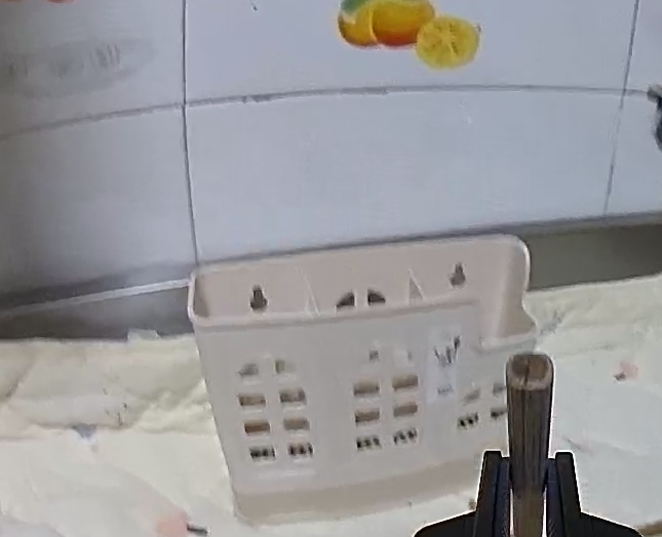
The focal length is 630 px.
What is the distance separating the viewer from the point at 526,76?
43.1 cm

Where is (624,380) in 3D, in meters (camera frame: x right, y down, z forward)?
(0.236, 0.092, 0.468)

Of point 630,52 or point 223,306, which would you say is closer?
point 223,306

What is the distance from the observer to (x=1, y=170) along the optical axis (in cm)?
37.9

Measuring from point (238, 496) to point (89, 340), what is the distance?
138 millimetres

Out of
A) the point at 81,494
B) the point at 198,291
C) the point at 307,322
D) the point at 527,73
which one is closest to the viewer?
the point at 307,322

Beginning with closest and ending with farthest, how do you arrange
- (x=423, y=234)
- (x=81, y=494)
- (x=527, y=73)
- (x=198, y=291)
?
(x=198, y=291)
(x=81, y=494)
(x=527, y=73)
(x=423, y=234)

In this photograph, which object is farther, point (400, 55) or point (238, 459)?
point (400, 55)

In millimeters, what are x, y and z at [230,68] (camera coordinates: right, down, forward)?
(-69, -125, 388)

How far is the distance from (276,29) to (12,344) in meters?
0.259

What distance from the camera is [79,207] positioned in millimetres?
402

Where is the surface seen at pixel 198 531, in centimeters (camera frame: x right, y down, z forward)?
(-9.0, 15.5, 36.1)

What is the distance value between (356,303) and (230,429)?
0.106 meters

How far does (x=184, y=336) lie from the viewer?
407 mm

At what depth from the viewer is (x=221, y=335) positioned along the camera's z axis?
1.014 feet

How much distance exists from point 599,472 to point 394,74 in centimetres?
30.4

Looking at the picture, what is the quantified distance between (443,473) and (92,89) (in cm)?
32.7

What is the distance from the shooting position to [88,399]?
1.303 feet

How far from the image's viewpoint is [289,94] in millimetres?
405

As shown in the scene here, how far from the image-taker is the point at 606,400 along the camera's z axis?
447 millimetres

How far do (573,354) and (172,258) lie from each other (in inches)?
12.63

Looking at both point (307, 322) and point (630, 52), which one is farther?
point (630, 52)

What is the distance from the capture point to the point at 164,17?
1.196 feet
